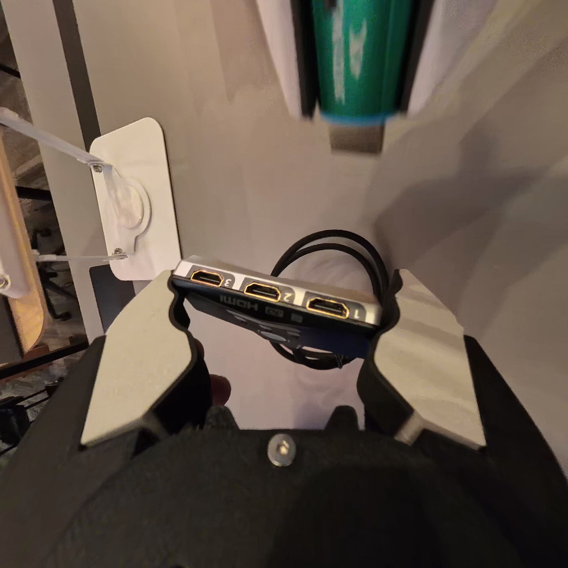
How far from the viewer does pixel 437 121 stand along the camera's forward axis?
0.678ft

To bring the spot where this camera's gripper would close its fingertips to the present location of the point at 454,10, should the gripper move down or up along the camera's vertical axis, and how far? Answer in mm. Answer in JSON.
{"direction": "up", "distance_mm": 34}

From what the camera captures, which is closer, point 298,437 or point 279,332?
point 298,437

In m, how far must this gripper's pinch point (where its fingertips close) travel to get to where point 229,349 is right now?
0.244

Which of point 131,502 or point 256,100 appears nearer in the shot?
point 131,502

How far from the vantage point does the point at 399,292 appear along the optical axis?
0.101m

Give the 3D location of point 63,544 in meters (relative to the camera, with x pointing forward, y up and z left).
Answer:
(0.038, -0.042, 0.035)

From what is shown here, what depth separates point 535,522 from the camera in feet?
0.140

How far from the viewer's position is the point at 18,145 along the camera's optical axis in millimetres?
1717

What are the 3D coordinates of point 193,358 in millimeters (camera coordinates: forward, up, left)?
(72, -23, 27)

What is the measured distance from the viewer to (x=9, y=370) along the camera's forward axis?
133.7cm

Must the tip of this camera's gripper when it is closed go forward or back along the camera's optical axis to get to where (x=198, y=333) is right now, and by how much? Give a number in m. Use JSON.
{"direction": "forward", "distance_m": 0.225}

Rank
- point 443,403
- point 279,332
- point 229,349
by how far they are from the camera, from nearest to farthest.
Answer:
point 443,403
point 279,332
point 229,349

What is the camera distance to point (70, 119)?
15.69 inches

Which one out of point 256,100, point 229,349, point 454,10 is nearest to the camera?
point 454,10

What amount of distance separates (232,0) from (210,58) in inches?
2.24

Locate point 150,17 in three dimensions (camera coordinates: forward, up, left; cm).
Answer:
(30.3, 33.9, 17.0)

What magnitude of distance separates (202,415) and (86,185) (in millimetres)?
507

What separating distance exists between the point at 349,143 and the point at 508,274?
0.226m

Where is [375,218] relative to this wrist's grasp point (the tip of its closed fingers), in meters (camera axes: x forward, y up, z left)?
(0.097, 0.056, -0.092)

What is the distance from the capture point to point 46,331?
2.035 metres

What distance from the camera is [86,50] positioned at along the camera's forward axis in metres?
0.356

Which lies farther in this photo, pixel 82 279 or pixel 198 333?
pixel 82 279

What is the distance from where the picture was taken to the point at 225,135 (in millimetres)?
290

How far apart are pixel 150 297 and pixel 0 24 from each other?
2860 millimetres

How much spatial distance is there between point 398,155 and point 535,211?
0.117 metres

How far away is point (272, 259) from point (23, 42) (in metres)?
0.593
